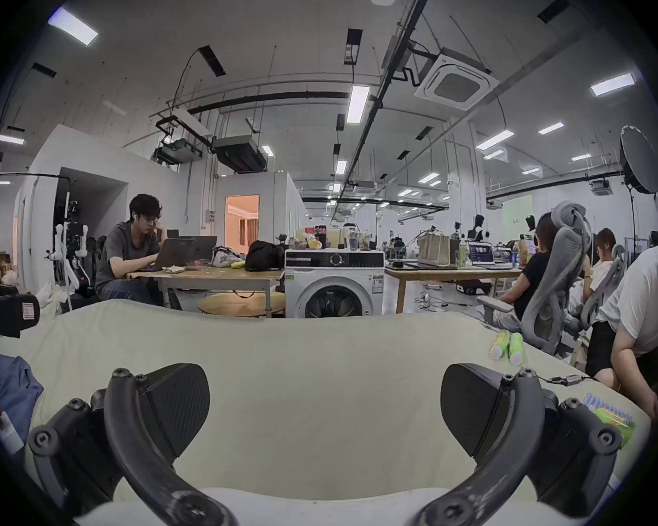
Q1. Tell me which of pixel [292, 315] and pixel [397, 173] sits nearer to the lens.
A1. Pixel [292, 315].

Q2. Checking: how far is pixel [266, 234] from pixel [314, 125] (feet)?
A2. 13.2 feet.

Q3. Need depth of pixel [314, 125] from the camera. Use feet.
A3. 19.7 feet.

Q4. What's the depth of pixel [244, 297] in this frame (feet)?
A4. 5.0 feet.

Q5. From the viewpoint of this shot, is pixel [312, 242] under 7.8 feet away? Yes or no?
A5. Yes.

